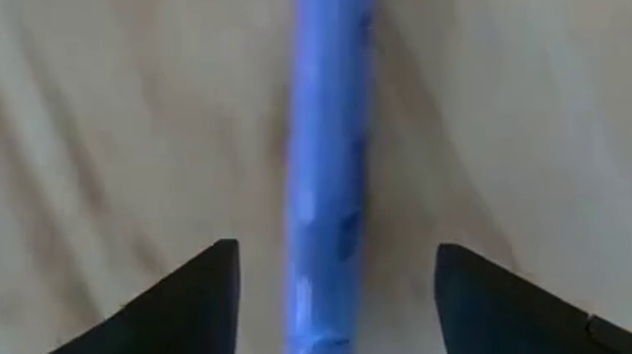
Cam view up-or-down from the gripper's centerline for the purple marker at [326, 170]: Up.
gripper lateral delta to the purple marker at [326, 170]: Left: 0.4 cm.
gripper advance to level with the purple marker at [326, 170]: 1.3 cm.
